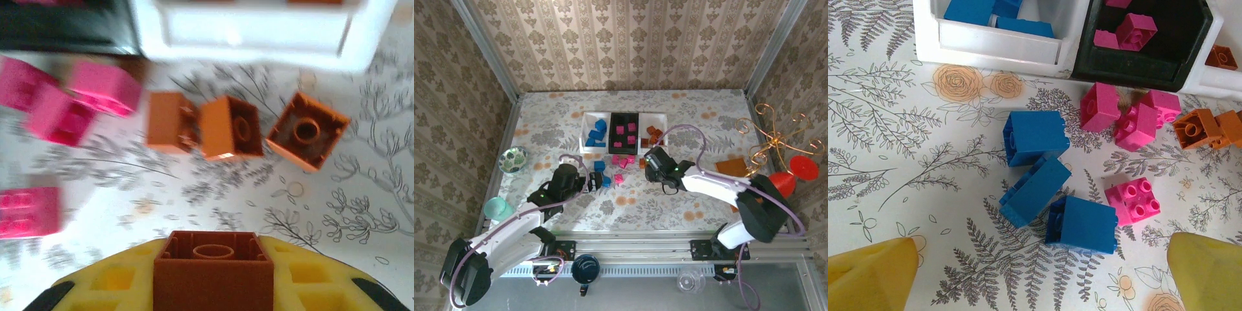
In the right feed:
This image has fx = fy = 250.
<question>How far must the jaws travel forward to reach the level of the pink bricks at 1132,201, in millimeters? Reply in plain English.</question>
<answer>Along where the gripper points, the separation between its tips and the pink bricks at 1132,201 is 94 millimeters.</answer>
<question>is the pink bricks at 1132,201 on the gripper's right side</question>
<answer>Yes</answer>
